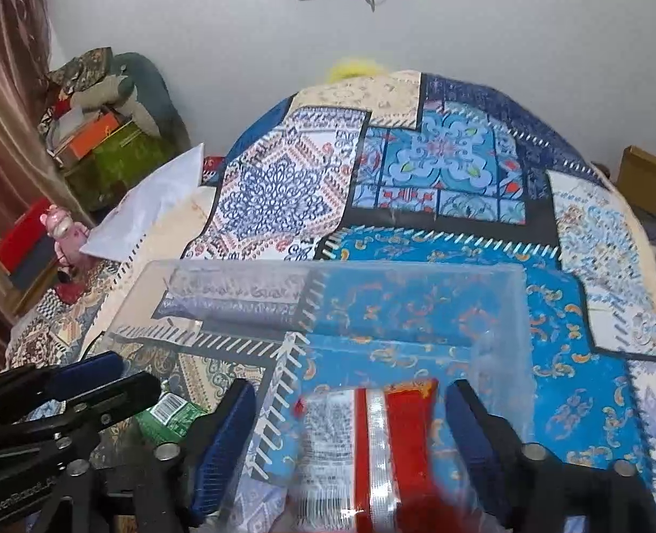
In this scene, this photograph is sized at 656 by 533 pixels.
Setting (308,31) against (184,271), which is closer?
(184,271)

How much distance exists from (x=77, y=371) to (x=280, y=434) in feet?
0.444

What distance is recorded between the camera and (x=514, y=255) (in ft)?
0.930

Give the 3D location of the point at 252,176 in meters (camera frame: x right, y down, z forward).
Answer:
(-0.096, -0.115, 0.407)

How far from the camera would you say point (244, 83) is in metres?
1.247

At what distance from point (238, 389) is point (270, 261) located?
8.11 inches

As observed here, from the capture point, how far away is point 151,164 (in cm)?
137.2

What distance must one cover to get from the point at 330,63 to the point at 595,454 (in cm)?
133.2

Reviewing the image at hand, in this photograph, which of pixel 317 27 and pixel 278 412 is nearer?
pixel 278 412

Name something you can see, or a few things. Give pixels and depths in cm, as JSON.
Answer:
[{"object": "patchwork quilt", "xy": [465, 162], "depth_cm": 34.6}]

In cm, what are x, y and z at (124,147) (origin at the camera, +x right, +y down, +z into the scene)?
(-91.3, -55.9, 123.0)

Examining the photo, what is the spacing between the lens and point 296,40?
1057mm

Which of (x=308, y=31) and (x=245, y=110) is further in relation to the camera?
(x=245, y=110)

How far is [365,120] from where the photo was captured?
1.308ft

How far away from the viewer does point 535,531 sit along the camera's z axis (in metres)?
0.039

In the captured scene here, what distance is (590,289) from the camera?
213 millimetres

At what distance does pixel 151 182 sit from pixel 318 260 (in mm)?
791

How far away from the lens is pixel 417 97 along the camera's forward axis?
0.419 m
